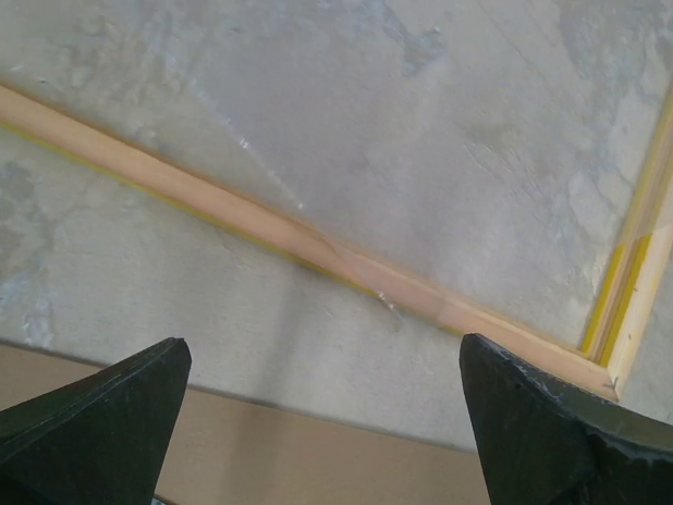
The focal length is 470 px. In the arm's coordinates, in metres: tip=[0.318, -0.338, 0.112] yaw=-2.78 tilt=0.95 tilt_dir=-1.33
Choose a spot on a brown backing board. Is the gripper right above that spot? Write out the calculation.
Brown backing board: at (266, 463)
Spot straight below the gripper: (302, 333)
Offset right in the image: about -0.017 m
Offset up in the image: about -0.065 m
Image right, in the arm's axes = (cos(yaw), sin(yaw)) = (cos(-2.78), sin(-2.78)) = (-0.935, -0.354)
Image up, in the arm's axes = (-sin(yaw), cos(yaw)) = (0.354, -0.935)
Move = offset right * image right + offset up * image up = -0.017 * (-0.935, -0.354) + (-0.065) * (0.354, -0.935) = (-0.007, 0.067) m
Target = tip + move = (0.318, -0.338) + (-0.007, 0.067) = (0.311, -0.271) m
Distance to move = sqrt((-0.007)^2 + 0.067^2) = 0.067 m
Lined up (within 0.02 m)? 0.067 >= 0.02, so no
